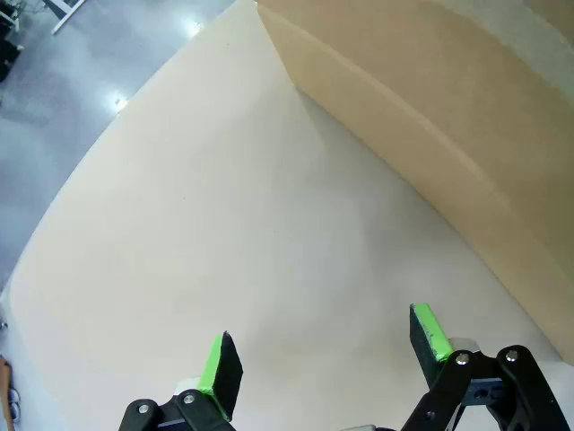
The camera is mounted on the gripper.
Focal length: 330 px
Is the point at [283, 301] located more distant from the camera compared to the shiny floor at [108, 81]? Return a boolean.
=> false
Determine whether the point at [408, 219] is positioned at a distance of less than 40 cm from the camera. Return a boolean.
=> true
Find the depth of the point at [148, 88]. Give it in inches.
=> about 12.2 in
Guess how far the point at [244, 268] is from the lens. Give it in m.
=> about 0.259 m
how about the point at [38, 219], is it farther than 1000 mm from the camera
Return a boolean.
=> true
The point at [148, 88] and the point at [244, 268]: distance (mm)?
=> about 219 mm
